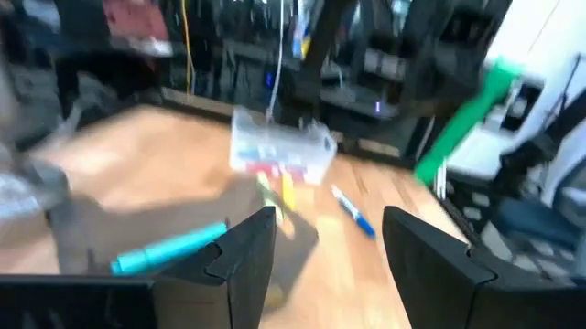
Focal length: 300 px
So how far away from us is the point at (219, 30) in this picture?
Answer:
Seen from the camera, the point at (219, 30) lies at a depth of 298.6 cm.
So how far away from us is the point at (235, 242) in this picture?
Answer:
Seen from the camera, the point at (235, 242) lies at a depth of 7.3 cm.
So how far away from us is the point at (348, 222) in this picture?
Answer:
Seen from the camera, the point at (348, 222) lies at a depth of 47.0 cm.
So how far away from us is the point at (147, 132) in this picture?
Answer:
Seen from the camera, the point at (147, 132) lies at a depth of 57.2 cm.
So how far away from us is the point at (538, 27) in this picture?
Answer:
Seen from the camera, the point at (538, 27) lies at a depth of 195.7 cm.
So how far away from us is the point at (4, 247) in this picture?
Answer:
Seen from the camera, the point at (4, 247) lies at a depth of 27.3 cm.
